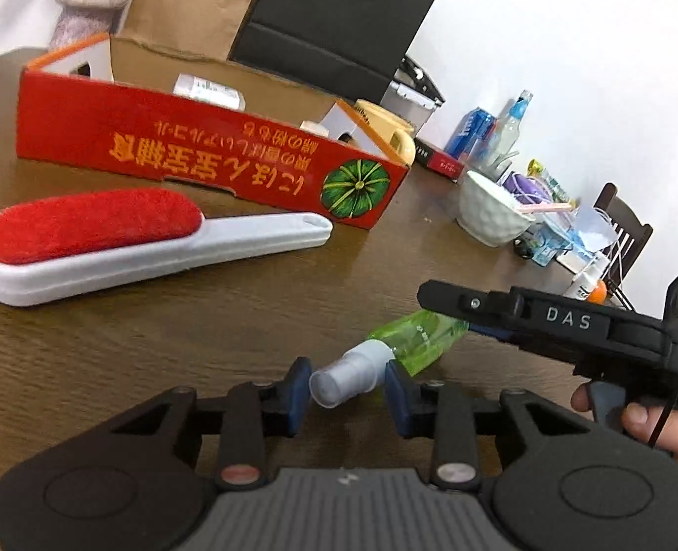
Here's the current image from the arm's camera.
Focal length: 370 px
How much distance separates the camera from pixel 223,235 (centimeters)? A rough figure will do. approximately 20 cm
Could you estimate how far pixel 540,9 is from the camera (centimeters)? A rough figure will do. approximately 57 cm
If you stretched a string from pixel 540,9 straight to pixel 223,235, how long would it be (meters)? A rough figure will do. approximately 0.86 m
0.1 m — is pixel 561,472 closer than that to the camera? yes
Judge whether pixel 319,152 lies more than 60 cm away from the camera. no
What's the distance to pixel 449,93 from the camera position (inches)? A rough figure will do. approximately 28 in
